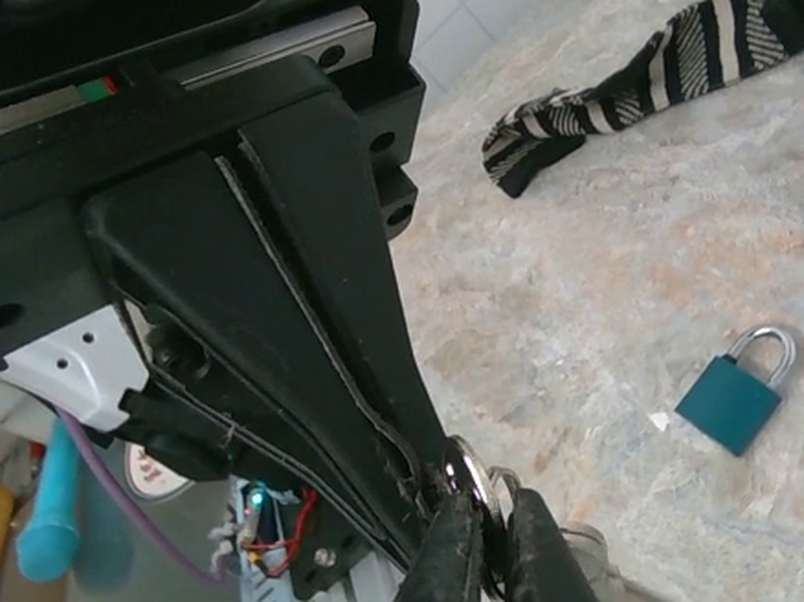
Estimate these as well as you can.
> After exchanging the two side halves of this picture, would the right half contain the blue padlock?
a: no b: yes
a
> Turning the photo upside down by spinning it 180 degrees, on which side would the blue padlock appear, left or right?
a: right b: left
b
